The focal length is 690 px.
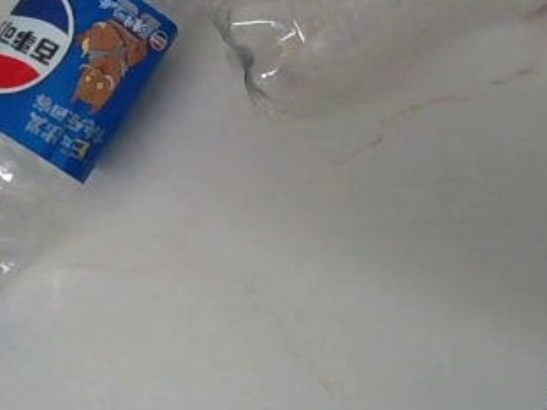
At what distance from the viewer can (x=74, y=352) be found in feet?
0.90

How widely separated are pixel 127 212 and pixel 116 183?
14mm

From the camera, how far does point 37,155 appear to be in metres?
0.26

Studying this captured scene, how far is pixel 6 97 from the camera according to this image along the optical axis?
0.26 meters

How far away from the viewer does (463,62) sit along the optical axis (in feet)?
0.93

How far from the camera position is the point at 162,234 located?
284 millimetres

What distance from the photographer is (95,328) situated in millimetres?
276

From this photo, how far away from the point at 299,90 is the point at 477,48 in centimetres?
8.1

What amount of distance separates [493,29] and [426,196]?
7.7 cm

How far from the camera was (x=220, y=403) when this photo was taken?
26.0cm

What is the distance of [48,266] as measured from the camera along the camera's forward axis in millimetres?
288

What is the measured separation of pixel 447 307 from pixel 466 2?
11.0cm

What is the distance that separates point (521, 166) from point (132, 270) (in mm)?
156

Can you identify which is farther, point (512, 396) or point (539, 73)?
point (539, 73)

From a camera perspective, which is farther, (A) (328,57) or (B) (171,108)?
(B) (171,108)

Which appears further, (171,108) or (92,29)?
(171,108)

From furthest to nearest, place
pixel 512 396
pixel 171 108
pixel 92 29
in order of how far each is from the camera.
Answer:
1. pixel 171 108
2. pixel 92 29
3. pixel 512 396

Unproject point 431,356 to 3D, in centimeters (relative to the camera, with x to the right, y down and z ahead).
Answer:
(5.4, 5.2, 25.3)

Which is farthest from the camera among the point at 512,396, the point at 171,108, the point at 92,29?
the point at 171,108

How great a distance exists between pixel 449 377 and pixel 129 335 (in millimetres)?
120

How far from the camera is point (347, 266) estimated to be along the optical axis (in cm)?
26.7

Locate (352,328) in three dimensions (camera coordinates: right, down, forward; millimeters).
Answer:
(28, 44, 260)

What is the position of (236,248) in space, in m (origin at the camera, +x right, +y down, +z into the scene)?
(-0.015, 0.017, 0.276)
